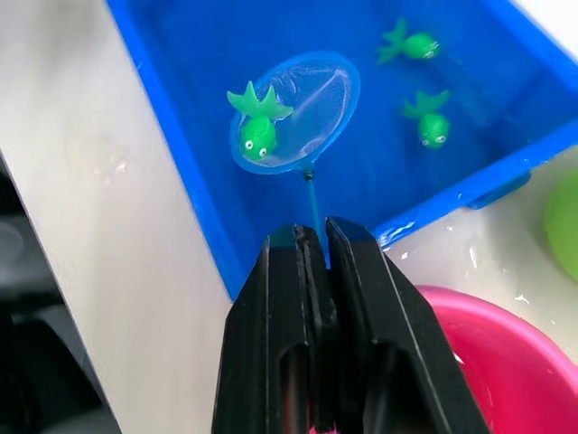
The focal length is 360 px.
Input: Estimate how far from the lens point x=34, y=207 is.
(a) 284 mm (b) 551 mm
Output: (a)
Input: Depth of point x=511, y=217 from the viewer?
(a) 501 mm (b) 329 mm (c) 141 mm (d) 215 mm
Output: (d)
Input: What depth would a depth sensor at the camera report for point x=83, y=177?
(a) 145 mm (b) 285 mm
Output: (b)
